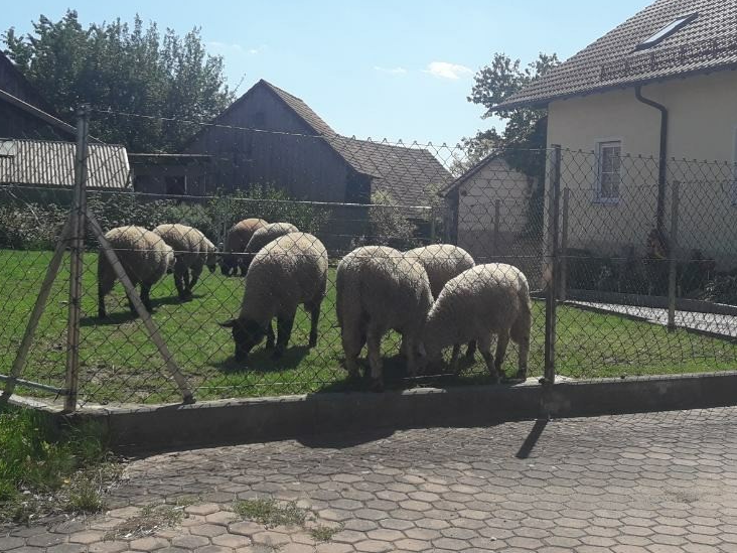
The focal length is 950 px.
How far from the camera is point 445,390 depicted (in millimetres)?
6582

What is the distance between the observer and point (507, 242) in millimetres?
11959

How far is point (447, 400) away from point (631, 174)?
45.6 ft

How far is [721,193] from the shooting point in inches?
679

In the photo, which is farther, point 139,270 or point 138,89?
point 138,89

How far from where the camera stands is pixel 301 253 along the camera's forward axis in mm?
8467

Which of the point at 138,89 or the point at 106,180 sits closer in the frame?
the point at 106,180

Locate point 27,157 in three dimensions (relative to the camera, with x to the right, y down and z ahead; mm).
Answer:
(-9680, -3364, 26334)

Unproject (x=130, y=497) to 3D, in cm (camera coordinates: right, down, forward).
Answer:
(-121, 112, 485)

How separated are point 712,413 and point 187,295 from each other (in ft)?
25.4

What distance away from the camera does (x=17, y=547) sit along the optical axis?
4.23 meters

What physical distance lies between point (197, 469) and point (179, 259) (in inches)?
325

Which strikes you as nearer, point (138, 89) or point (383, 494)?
point (383, 494)

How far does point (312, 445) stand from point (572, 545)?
6.14 ft

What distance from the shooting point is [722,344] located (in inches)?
378

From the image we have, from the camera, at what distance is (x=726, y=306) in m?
12.2

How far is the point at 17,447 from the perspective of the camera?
5.04m

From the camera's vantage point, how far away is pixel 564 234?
9414 mm

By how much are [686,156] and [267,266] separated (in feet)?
40.4

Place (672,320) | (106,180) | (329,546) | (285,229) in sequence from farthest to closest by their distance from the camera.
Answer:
1. (106,180)
2. (285,229)
3. (672,320)
4. (329,546)

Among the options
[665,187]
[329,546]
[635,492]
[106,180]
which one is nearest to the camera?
[329,546]

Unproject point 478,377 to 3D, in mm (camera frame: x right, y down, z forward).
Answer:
(831, 760, 7418)

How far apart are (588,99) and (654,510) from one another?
17.0 meters
